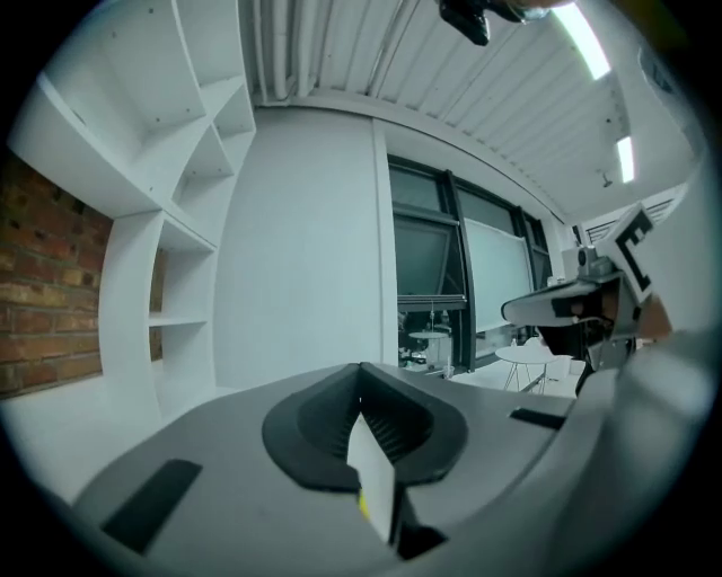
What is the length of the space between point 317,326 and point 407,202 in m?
1.474

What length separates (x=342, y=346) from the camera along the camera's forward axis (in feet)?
2.814

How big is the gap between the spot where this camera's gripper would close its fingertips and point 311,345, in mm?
795

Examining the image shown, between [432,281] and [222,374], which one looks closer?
[222,374]

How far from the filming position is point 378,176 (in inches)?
41.77

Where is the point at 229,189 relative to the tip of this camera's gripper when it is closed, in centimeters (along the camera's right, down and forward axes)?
(-51.1, -42.4, 41.4)

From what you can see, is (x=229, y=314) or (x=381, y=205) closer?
(x=229, y=314)

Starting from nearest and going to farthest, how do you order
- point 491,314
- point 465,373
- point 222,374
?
point 222,374 < point 465,373 < point 491,314

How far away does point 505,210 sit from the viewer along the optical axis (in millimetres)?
2058

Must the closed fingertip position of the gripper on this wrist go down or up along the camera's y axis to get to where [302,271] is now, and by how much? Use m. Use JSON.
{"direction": "up", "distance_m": 0.120}

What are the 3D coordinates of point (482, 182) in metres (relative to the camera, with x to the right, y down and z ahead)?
(1.646, -1.344, 1.737)

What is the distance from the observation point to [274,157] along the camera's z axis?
0.899m

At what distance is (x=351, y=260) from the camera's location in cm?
93.2

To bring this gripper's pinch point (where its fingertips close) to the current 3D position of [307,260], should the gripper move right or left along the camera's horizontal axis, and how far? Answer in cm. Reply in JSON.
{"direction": "left", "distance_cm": 27.2}

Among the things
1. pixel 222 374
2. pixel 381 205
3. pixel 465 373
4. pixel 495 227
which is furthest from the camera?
pixel 495 227

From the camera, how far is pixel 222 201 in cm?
50.9

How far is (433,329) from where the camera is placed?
1.469m

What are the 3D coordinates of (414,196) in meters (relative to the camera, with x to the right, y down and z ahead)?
(0.605, -0.923, 1.629)

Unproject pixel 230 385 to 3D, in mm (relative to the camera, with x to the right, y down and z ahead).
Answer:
(-662, 538, 685)

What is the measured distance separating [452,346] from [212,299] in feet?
6.107

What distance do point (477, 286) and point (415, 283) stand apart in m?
0.710

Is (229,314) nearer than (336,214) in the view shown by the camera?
Yes

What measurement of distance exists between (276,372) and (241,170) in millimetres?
1219

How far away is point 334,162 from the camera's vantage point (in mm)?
995

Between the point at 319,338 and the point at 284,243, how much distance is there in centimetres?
53.3

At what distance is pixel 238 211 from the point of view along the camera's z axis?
0.809 m

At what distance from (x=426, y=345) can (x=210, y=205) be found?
1749mm
